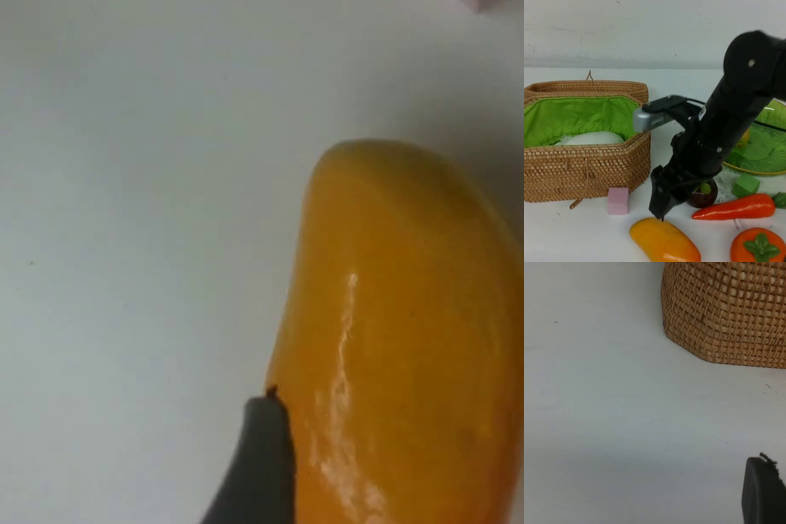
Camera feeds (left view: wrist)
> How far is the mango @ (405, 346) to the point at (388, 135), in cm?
9.3 centimeters
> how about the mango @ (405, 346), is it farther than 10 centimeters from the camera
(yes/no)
yes
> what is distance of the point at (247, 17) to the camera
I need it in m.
0.254 meters
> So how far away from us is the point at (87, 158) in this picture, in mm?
269 millimeters
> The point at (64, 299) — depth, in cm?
27.4 centimeters
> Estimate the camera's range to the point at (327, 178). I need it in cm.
19.1 centimeters
